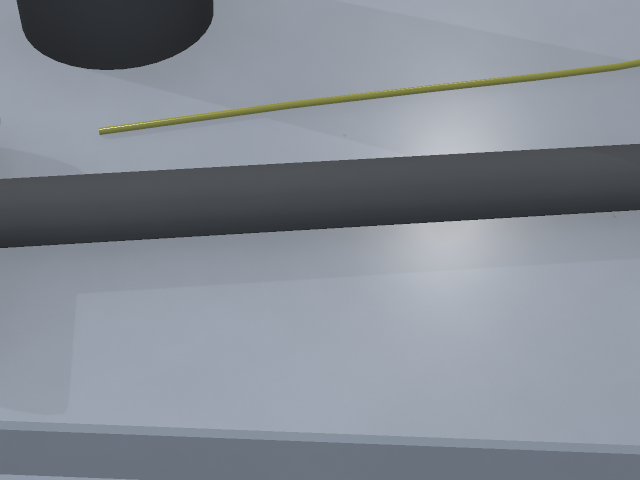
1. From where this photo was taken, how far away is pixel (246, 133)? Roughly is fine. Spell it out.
forty-six centimetres
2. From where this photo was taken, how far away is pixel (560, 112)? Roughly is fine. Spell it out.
forty-seven centimetres
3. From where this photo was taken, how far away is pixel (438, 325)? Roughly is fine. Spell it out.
thirty-nine centimetres
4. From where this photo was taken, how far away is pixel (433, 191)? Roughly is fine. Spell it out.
forty centimetres
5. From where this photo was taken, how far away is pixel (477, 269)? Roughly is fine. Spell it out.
forty-one centimetres
